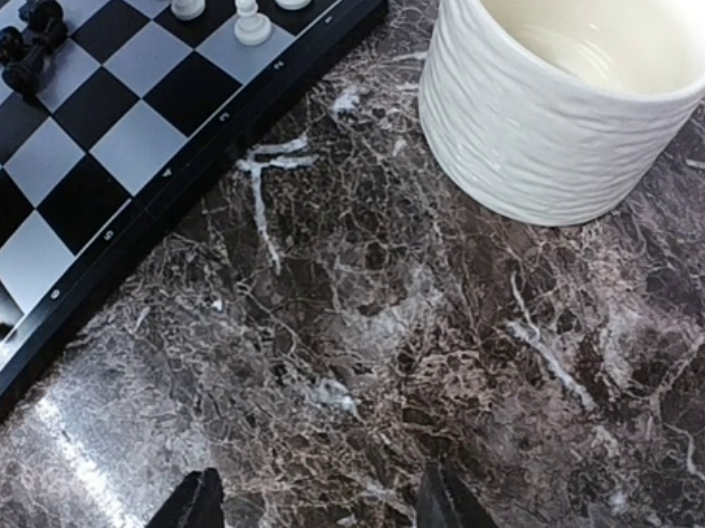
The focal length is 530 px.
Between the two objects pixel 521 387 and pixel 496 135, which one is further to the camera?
pixel 521 387

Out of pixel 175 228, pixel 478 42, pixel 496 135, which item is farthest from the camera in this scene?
pixel 175 228

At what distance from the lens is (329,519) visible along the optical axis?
176 millimetres

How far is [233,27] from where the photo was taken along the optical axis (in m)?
0.212

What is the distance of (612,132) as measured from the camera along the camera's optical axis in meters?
0.136

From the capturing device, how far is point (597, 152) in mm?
146

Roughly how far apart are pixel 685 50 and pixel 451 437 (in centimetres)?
15.8

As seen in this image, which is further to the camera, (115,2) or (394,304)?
(115,2)

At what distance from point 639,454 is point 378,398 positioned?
4.16 inches

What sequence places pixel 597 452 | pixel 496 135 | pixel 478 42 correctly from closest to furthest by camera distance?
pixel 478 42 → pixel 496 135 → pixel 597 452

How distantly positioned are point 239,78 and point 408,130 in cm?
7.3

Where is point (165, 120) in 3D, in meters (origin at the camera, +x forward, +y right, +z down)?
(0.201, -0.076, -0.058)

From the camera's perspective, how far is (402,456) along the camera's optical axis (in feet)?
0.596

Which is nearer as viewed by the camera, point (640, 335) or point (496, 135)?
point (496, 135)

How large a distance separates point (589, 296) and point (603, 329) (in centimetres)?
1.4

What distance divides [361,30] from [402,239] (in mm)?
96

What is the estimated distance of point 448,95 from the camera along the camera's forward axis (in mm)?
168

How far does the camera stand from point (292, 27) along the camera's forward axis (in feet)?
0.692

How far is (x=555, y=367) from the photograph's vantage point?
0.188 m

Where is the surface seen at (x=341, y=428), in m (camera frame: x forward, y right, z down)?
(0.185, -0.003, 0.059)

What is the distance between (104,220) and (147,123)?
44 mm

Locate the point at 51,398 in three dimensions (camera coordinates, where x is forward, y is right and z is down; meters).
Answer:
(0.187, -0.121, 0.057)

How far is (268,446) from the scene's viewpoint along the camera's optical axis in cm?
18.3
